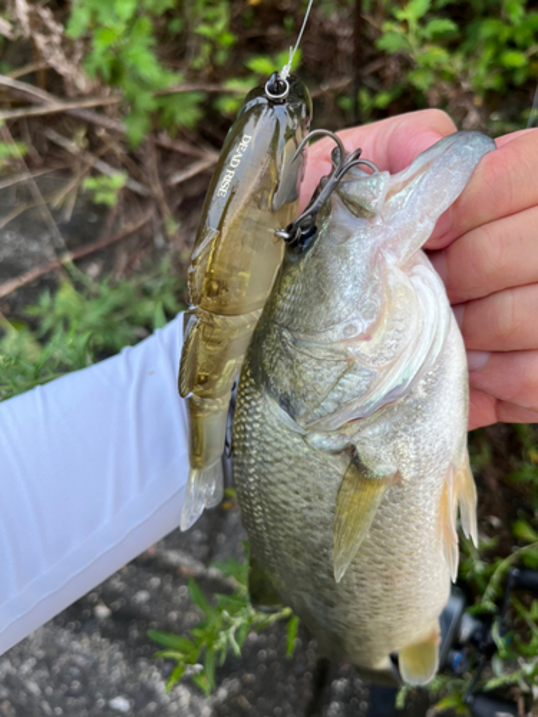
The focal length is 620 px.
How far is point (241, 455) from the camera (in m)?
0.21
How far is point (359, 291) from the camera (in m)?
0.18
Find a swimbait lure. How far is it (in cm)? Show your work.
Location: (236, 266)
Edges: (184, 528), (279, 76)
Apparent size = √((279 - 184)² + (528 - 76)²) = 462 px
Actual size ≈ 13.0 cm
Depth = focal length × actual size / apparent size = 620 × 13.0 / 462 = 17.4 cm
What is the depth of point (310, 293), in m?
0.18
